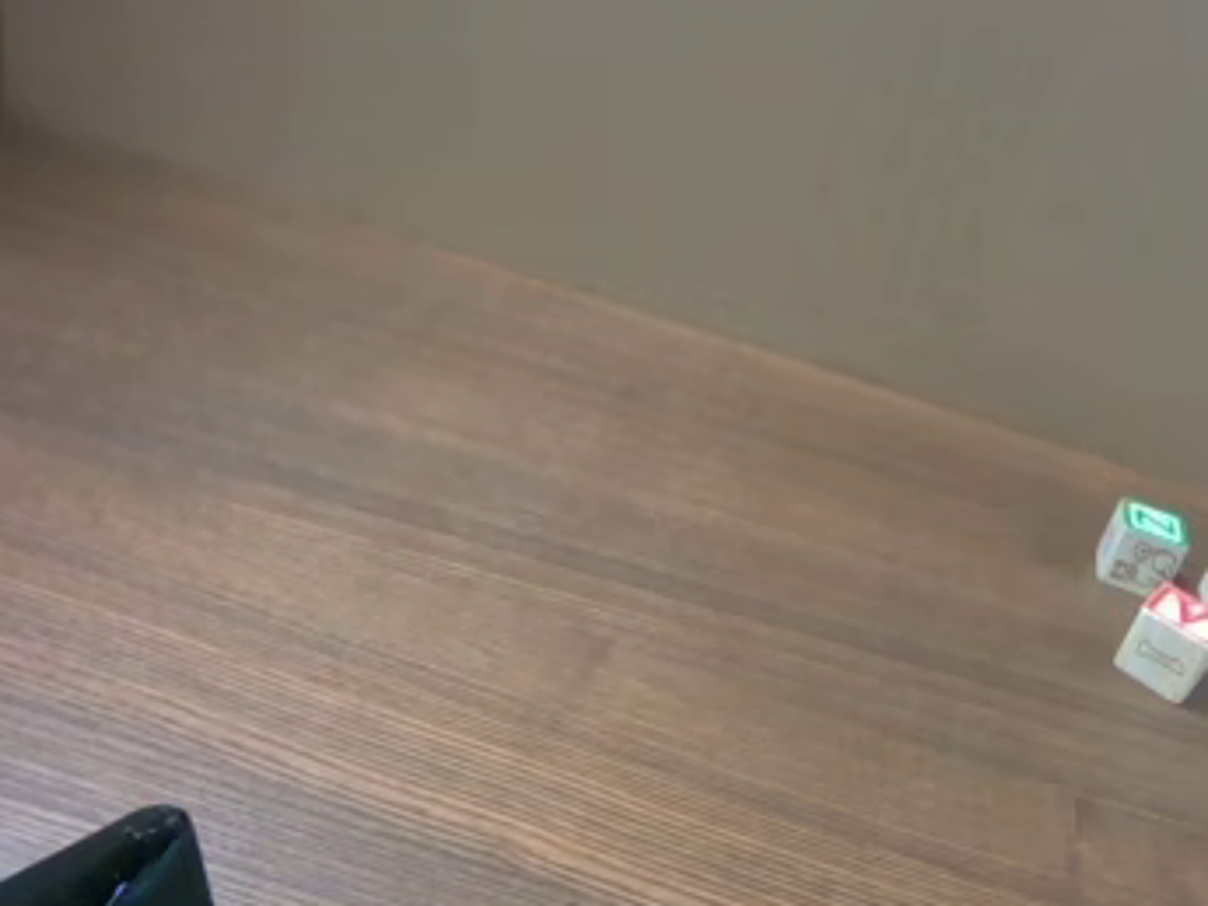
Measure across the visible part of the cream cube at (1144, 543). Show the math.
Physical span ~ 3.9 cm
Edge pixels: (1127, 590), (1157, 508)
Span in pixels = sqrt((1157 - 1127)**2 + (590 - 508)**2) = 87 px
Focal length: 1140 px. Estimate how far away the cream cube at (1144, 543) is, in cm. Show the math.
Distance = focal length * physical span / span in pixels = 1140 * 3.9 / 87 = 51.1 cm
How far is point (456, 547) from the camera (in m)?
0.406
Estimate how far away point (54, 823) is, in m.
0.271
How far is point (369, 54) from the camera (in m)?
0.605
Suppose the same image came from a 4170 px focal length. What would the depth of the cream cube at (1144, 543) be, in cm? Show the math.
Distance = focal length * physical span / span in pixels = 4170 * 3.9 / 87 = 186.9 cm
